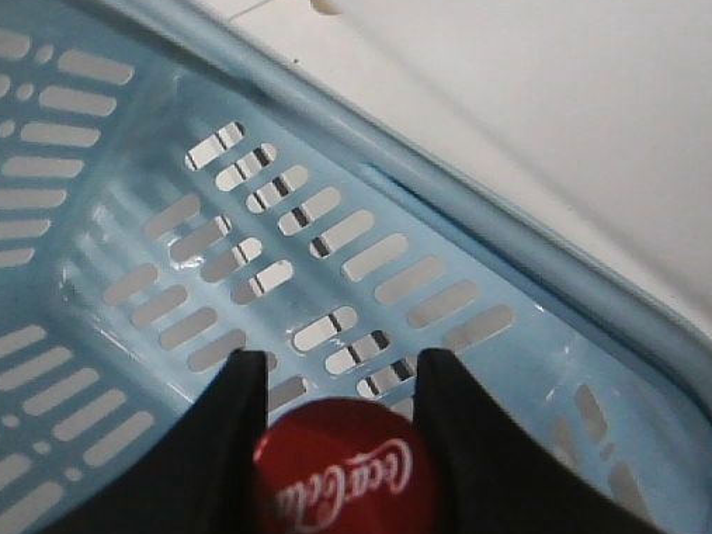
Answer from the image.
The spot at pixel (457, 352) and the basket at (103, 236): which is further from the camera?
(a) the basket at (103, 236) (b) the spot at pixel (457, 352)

(a) the basket at (103, 236)

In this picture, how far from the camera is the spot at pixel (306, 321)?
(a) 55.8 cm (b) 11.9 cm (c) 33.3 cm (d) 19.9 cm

(c) 33.3 cm

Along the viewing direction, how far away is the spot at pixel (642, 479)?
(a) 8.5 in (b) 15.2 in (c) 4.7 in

(a) 8.5 in

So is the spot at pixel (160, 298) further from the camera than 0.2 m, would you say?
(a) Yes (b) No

(a) Yes

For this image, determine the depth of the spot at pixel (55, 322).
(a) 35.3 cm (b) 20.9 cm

(a) 35.3 cm

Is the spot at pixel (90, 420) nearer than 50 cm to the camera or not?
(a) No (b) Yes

(b) Yes

